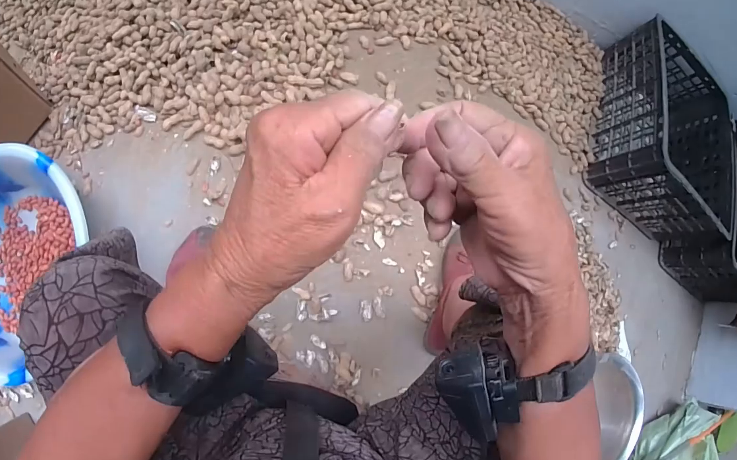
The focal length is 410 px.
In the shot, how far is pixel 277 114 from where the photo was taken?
162 millimetres

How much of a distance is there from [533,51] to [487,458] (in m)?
0.849

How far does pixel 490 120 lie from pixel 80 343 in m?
0.264

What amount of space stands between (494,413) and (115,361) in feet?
0.697

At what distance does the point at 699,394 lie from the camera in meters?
0.750

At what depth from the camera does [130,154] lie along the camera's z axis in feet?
1.945

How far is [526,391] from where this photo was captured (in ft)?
0.713

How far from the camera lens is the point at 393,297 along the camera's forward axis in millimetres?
683

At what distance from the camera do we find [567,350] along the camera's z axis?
206 millimetres

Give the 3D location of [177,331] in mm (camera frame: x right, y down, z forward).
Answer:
(-87, 45, 165)

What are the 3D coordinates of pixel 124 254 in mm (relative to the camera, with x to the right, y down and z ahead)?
(-249, 21, 362)

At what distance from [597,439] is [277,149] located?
28.5cm

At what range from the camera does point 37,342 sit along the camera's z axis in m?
0.174

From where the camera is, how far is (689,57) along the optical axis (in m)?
0.671

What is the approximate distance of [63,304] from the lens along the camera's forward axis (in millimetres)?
187

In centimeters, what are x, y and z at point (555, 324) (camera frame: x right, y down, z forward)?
(10.3, 4.9, 20.1)

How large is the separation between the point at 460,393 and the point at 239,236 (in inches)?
5.88
